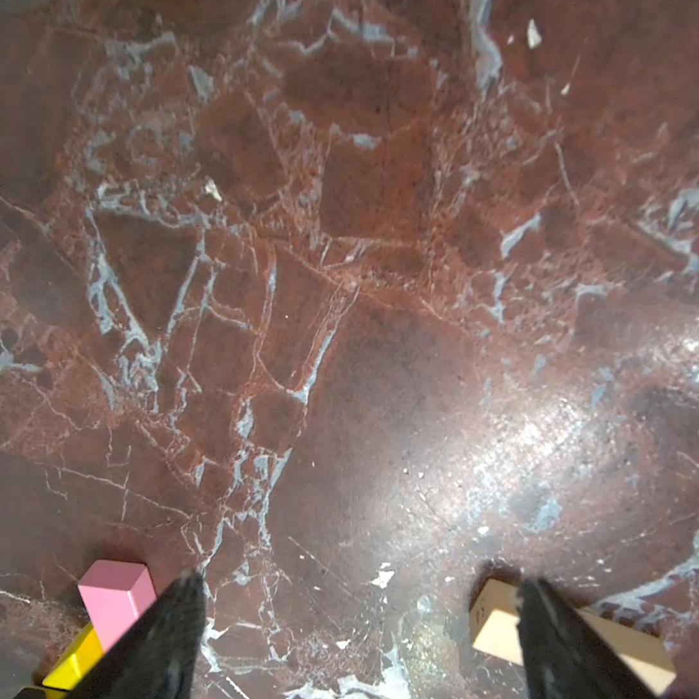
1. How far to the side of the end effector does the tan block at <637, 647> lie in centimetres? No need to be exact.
11 to the right
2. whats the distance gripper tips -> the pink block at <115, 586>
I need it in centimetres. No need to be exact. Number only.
18
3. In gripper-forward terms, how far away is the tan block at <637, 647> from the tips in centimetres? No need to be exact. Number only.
5
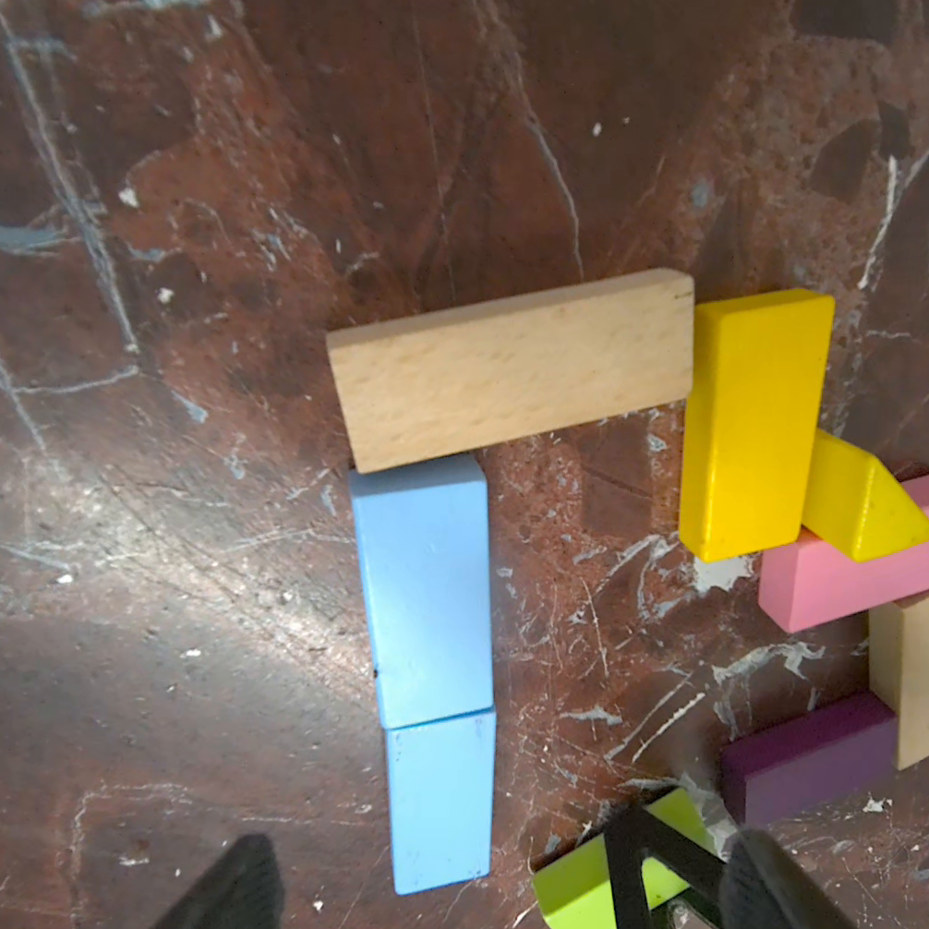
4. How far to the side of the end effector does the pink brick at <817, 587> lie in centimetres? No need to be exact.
9 to the right
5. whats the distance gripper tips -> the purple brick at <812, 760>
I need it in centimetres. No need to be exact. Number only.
16
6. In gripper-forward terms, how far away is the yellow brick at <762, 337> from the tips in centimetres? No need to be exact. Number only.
8
